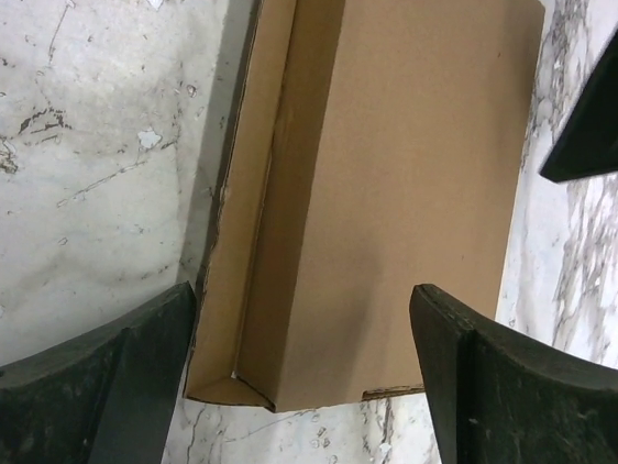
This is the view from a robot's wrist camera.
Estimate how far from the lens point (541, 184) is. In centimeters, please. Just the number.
30.3

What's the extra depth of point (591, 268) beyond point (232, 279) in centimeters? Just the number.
22.1

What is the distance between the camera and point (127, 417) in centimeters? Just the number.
9.5

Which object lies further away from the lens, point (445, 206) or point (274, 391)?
point (445, 206)

